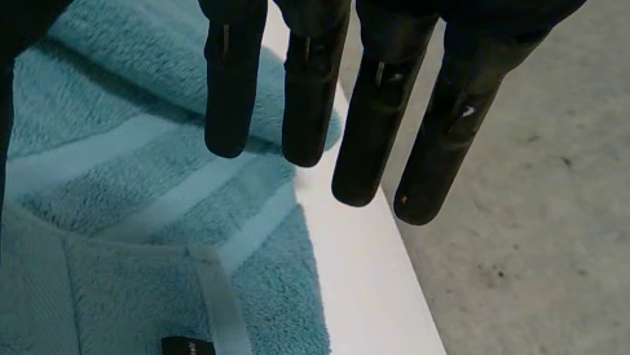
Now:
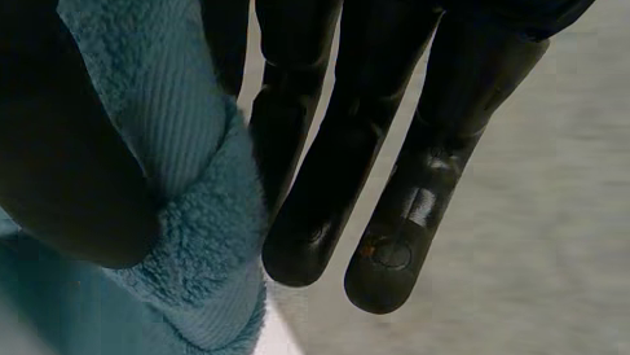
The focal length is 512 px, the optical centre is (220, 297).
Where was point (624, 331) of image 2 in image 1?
out of view
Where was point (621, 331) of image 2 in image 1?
out of view
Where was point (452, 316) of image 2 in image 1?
out of view
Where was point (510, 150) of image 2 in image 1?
out of view
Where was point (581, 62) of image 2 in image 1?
out of view
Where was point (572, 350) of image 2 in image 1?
out of view
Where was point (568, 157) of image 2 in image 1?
out of view
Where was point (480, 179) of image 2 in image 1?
out of view
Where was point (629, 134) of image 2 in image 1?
out of view
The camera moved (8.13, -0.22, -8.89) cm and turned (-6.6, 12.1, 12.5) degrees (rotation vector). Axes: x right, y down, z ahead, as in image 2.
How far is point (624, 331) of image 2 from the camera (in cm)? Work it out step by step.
In image 1: out of view, so can't triangulate
Depth ≈ 50.2 cm
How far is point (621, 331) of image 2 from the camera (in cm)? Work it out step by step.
In image 1: out of view, so can't triangulate
Depth ≈ 50.3 cm
